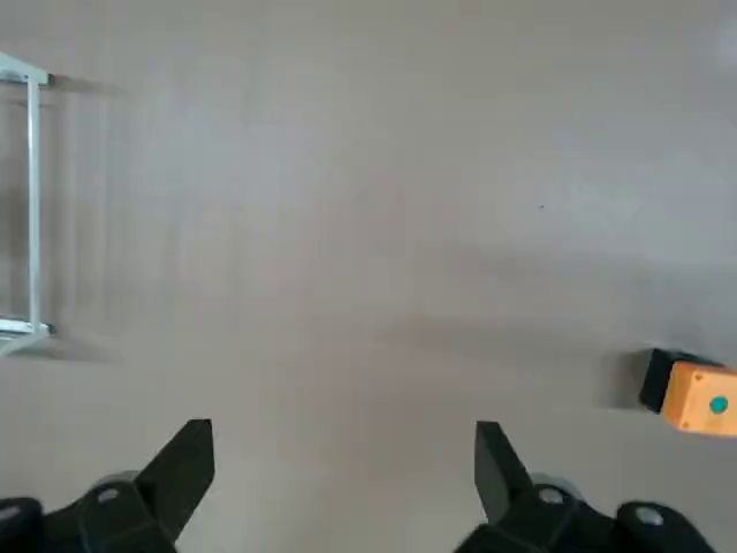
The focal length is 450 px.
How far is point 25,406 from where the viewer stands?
57.2cm

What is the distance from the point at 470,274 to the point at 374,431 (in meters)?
0.238

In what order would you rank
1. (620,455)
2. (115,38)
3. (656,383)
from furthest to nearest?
(620,455), (656,383), (115,38)

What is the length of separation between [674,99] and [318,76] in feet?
1.378

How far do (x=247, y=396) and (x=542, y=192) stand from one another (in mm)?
449

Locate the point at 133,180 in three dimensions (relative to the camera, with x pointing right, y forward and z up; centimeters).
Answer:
(-28.3, 52.8, 12.2)

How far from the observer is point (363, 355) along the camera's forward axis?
22.32 inches

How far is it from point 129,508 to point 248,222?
473mm

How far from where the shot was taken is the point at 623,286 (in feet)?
1.834

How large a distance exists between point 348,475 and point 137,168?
1.535 ft

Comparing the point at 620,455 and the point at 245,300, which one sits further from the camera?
the point at 620,455

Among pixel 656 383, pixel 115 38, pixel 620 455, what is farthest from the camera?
pixel 620 455

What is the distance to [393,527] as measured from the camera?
1.995 ft

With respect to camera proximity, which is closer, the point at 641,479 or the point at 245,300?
the point at 245,300

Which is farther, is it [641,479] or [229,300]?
[641,479]

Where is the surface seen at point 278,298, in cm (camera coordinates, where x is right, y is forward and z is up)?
(-11.4, 55.4, -2.0)

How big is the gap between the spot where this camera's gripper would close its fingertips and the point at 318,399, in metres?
0.435

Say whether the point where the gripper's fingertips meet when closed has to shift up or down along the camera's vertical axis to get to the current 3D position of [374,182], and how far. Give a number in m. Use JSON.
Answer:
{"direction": "up", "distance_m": 0.170}

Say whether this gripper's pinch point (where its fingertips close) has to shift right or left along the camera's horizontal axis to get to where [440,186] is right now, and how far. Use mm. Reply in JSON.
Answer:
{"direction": "right", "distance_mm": 92}

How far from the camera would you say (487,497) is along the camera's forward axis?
0.392 ft

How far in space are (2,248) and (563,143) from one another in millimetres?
688

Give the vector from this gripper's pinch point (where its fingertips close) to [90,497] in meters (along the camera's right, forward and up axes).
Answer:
(-0.053, -0.060, 0.004)

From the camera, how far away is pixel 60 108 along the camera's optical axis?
0.514 meters

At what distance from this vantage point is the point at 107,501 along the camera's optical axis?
0.308ft

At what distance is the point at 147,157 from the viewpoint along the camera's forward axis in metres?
0.524

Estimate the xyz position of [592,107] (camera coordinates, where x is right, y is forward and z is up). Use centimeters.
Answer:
(26.2, 52.3, 20.7)

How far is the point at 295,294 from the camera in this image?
0.553 metres
